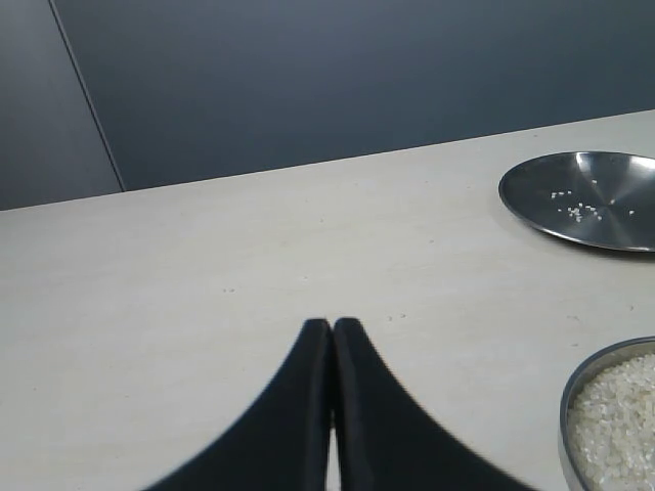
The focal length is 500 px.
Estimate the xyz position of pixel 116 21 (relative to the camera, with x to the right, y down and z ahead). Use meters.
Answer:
(-0.338, -0.324, 0.821)

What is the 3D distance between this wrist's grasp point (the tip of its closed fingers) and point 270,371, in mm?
266

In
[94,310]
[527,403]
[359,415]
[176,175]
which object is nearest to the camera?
[359,415]

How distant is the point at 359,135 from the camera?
3.001ft

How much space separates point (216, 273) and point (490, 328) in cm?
25.8

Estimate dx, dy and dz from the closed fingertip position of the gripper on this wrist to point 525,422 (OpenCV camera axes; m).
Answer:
(0.119, 0.090, 0.189)

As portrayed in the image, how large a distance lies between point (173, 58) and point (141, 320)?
543 millimetres

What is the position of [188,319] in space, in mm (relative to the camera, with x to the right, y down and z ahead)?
(-118, 84, 435)

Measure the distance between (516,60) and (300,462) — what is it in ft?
3.033

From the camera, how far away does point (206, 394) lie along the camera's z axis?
0.360 metres

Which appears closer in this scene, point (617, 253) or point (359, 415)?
point (359, 415)

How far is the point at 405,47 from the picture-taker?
84.7cm

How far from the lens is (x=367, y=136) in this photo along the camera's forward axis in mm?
917

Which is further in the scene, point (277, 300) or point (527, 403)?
point (277, 300)

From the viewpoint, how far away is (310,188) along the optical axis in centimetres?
63.0

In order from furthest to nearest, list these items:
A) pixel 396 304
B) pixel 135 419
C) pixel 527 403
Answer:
pixel 396 304, pixel 135 419, pixel 527 403

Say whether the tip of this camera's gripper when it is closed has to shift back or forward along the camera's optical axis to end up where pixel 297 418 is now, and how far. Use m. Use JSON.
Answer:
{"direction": "back", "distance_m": 0.045}

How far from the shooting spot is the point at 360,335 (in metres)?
0.106

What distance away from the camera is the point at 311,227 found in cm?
54.5

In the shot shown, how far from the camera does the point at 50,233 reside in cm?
61.1

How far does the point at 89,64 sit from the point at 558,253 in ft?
2.561

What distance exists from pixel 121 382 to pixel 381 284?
0.221 m

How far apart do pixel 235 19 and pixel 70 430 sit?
26.09 inches

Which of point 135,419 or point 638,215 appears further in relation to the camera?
point 638,215

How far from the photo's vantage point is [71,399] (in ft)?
1.224

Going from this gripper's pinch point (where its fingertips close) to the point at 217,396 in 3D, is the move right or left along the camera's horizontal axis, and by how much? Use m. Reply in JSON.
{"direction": "left", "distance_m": 0.078}

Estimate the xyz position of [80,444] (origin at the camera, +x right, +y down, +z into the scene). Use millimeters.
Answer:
(-162, 147, 337)
